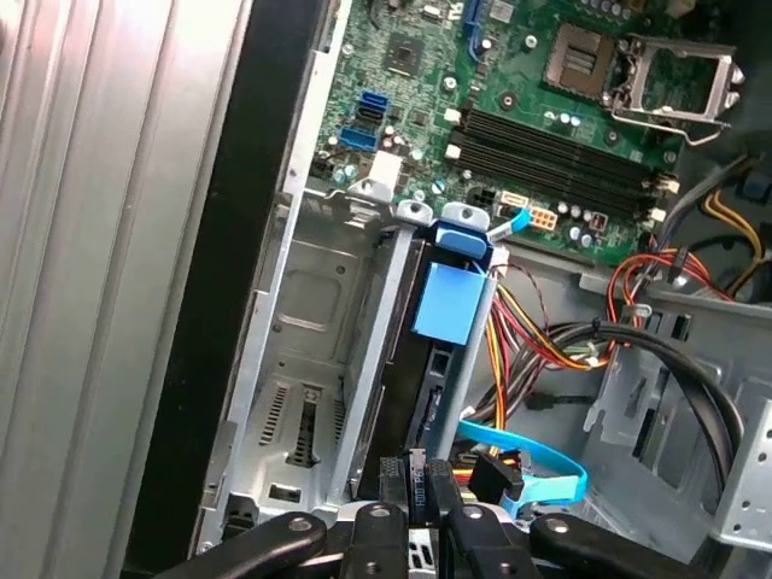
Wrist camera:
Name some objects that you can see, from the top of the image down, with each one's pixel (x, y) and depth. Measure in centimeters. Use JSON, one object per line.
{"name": "green motherboard", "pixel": [430, 58], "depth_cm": 29.3}
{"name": "metal CPU socket bracket", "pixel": [625, 101], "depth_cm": 30.4}
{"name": "blue SATA port", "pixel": [380, 103], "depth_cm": 28.7}
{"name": "black RAM slot", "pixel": [479, 126], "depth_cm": 29.5}
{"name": "blue SATA port", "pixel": [357, 139], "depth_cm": 29.1}
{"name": "black RAM slot", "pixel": [554, 181], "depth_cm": 30.5}
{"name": "blue plastic latch", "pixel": [463, 241], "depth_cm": 16.0}
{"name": "blue plastic latch", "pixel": [449, 303], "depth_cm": 16.9}

